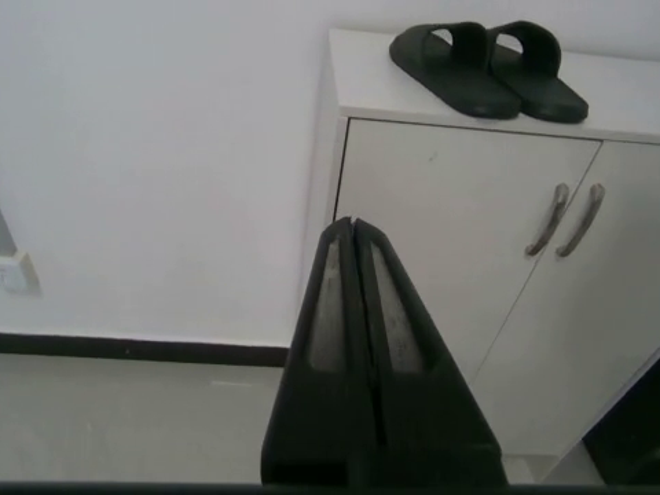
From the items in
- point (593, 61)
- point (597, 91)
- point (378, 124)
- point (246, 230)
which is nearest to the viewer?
point (378, 124)

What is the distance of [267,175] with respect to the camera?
0.615m

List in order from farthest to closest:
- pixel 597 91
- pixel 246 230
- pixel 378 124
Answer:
pixel 246 230 → pixel 597 91 → pixel 378 124

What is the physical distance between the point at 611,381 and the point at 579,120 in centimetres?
37.3

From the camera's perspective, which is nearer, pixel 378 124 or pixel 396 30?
pixel 378 124

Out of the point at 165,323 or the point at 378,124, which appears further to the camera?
the point at 165,323

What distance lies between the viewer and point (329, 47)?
1.519 ft

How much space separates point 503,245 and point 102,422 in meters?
0.712

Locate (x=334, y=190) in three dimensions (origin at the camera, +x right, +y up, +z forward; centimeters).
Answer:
(0.3, 4.5, 35.7)

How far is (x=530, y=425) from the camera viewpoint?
638 millimetres

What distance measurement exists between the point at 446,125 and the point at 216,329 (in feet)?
1.969

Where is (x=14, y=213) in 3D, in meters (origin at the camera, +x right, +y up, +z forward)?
(-0.456, 0.049, 0.631)

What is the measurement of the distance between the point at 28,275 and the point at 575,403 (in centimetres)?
82.2

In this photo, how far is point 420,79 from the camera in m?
0.382

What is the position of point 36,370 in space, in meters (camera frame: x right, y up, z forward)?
(-0.534, -0.223, 0.792)

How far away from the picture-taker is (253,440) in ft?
2.520

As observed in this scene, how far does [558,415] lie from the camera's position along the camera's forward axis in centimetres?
61.9

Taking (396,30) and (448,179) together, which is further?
(396,30)

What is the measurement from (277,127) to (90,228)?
0.325m

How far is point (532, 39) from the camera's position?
1.309 feet

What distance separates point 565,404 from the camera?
1.967ft

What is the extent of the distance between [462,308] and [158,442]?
1.890 ft

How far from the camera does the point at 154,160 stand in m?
0.594
